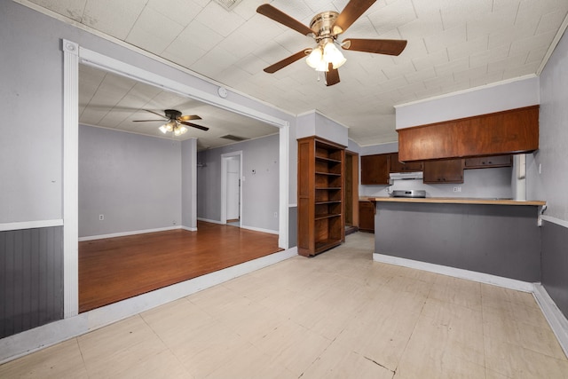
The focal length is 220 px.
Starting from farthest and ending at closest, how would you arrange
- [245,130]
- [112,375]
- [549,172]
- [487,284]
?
1. [245,130]
2. [487,284]
3. [549,172]
4. [112,375]

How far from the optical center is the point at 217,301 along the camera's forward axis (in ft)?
7.86

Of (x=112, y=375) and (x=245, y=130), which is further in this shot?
(x=245, y=130)

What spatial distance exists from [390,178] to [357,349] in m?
5.15

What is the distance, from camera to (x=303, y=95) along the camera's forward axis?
3.34 m

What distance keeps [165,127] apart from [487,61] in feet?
15.9

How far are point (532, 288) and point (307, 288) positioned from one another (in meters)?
2.61

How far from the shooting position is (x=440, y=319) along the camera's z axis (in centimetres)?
204

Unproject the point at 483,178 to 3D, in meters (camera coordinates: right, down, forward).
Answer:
(4.38, -0.23, 4.82)

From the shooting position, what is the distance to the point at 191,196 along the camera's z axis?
5.87m

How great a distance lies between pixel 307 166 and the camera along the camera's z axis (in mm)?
4016

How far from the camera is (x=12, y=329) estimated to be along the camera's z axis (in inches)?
62.6

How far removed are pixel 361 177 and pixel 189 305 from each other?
18.3 ft

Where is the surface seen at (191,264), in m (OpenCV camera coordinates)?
(-1.31, 1.06, 3.10)

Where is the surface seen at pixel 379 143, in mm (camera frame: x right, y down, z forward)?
(2762, -1336, 6352)

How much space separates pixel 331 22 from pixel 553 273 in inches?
123

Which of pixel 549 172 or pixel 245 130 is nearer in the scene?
pixel 549 172

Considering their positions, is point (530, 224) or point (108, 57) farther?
point (530, 224)

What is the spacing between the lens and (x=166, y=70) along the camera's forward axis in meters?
2.47

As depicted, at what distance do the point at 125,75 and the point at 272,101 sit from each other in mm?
2002

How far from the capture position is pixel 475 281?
2.87 m

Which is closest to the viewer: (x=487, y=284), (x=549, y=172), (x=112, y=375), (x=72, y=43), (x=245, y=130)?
(x=112, y=375)

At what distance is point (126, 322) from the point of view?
6.63 feet
